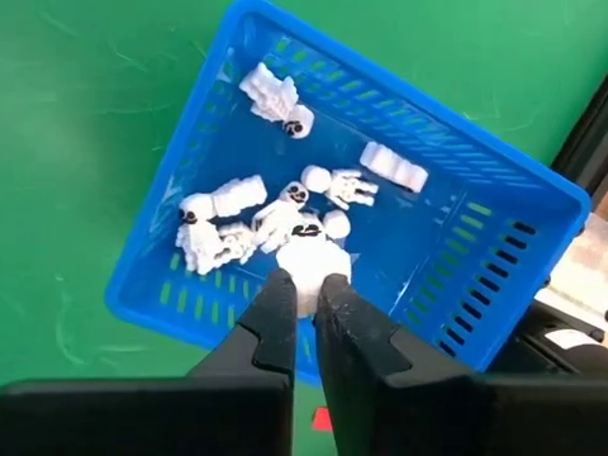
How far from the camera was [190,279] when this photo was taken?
0.576 feet

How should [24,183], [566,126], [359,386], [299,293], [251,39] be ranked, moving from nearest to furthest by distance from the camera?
[359,386]
[299,293]
[251,39]
[24,183]
[566,126]

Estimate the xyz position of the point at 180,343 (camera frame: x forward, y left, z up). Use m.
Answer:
(0.207, 0.063, -0.059)

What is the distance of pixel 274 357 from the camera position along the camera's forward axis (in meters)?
0.064

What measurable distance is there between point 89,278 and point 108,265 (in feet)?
0.036

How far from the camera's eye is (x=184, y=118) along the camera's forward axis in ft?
0.408

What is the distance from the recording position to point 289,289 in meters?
0.094

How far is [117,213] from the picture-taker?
183 millimetres

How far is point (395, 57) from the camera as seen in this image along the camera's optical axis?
0.625 ft

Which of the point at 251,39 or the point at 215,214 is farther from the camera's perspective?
the point at 215,214

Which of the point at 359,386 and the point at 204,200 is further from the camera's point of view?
the point at 204,200

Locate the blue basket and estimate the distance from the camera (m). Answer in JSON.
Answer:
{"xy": [393, 241], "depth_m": 0.211}

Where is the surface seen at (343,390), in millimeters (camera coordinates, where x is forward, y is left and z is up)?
(78, -7, -30)

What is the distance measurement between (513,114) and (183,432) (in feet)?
0.723

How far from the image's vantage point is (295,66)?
152 millimetres

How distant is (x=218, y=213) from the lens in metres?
0.176

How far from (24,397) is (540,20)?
240 millimetres

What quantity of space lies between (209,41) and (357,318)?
0.142 meters
